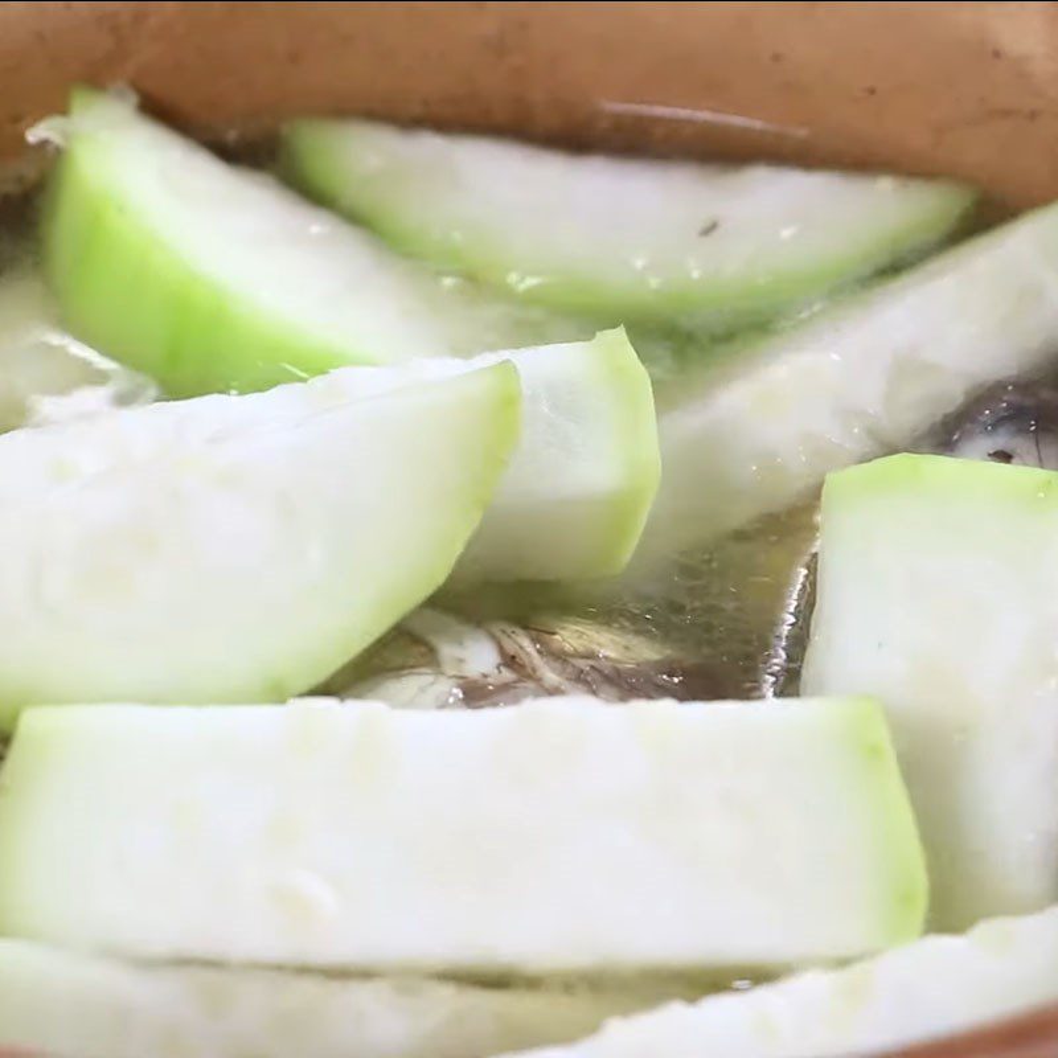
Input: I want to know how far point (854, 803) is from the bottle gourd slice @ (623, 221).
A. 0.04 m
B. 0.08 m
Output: B.
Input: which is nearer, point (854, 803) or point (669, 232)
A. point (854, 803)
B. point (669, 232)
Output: A.
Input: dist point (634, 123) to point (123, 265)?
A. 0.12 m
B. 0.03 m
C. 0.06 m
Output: C.
